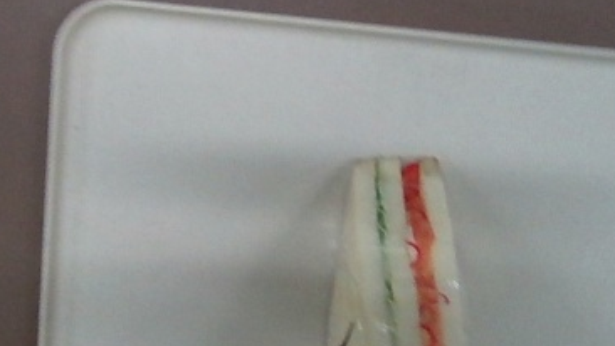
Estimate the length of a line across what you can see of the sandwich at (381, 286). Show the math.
Actual size ≈ 6.9 cm
Edges: (333, 281), (458, 294)
Size in the image = √((458 − 333)² + (294 − 281)²) = 126 px
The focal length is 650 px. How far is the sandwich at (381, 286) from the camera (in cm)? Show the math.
Depth = focal length × actual size / size in the image = 650 × 6.9 / 126 = 35.6 cm
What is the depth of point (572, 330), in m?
0.38
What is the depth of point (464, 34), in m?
0.36
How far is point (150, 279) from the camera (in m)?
0.40
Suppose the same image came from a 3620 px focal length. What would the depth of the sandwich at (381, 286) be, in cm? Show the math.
Depth = focal length × actual size / size in the image = 3620 × 6.9 / 126 = 198.2 cm
